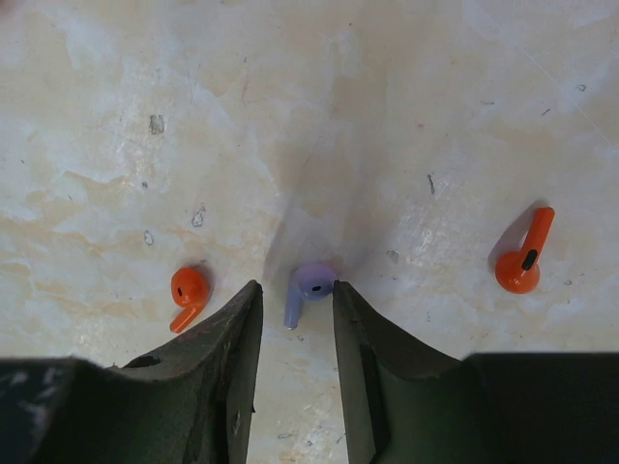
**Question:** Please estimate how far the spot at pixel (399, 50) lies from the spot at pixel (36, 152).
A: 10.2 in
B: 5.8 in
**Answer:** B

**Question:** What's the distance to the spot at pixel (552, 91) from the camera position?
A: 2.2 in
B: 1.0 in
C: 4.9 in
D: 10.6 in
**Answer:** C

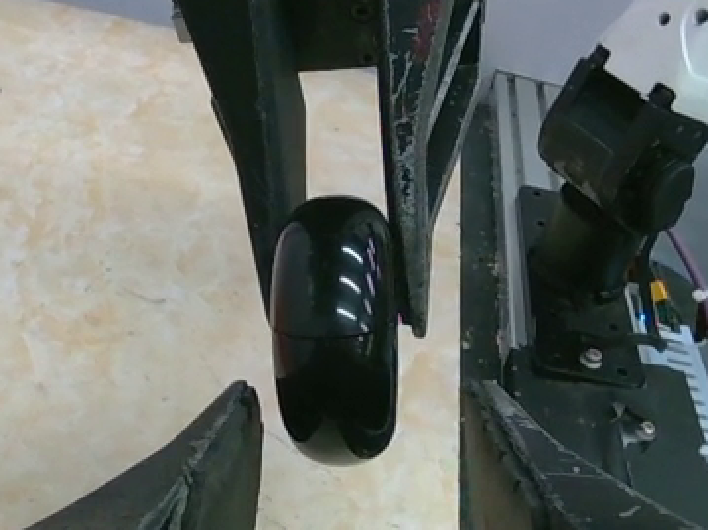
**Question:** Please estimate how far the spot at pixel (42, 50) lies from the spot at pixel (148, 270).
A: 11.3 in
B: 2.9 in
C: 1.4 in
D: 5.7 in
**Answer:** A

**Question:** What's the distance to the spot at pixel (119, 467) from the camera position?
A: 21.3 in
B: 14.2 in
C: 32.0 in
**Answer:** B

